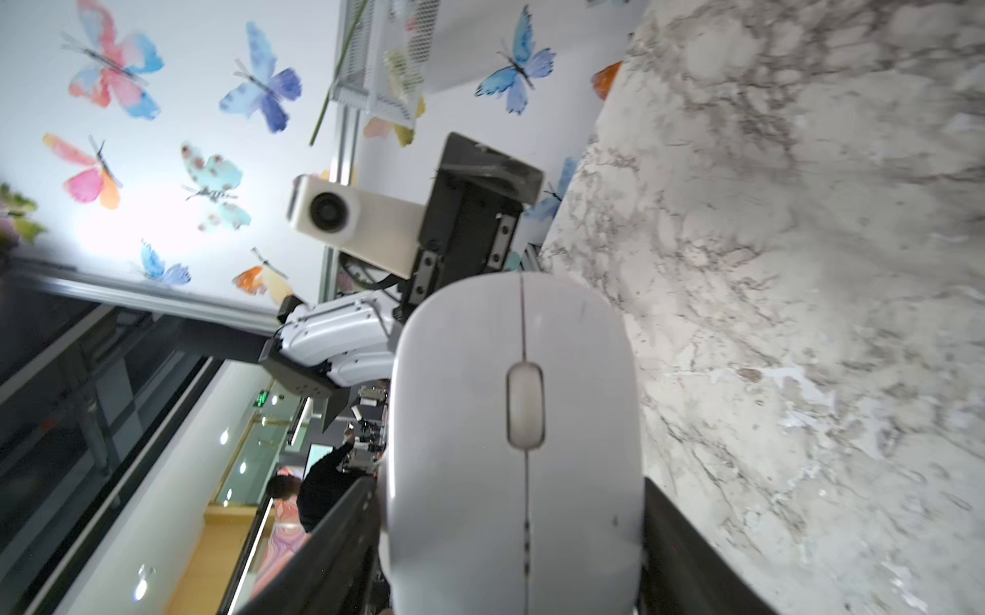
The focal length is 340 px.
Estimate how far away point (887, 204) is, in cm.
20.5
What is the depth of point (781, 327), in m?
0.25
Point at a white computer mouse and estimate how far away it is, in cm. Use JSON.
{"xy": [511, 485], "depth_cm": 7.1}
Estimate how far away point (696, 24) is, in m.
0.39
